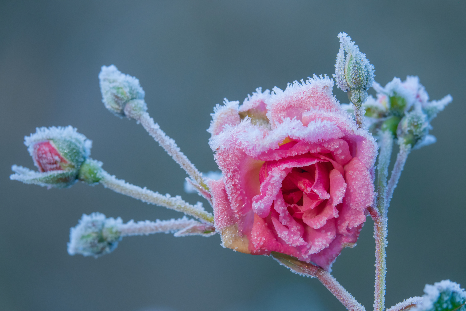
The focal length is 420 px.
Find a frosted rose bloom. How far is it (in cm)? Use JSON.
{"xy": [291, 173], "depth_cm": 9.0}
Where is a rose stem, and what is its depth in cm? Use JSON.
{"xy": [154, 197], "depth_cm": 11.1}
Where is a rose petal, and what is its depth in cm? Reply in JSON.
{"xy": [358, 185], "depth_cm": 8.4}
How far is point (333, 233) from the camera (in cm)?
8.8
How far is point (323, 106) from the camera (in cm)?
8.5
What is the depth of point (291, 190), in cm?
9.3
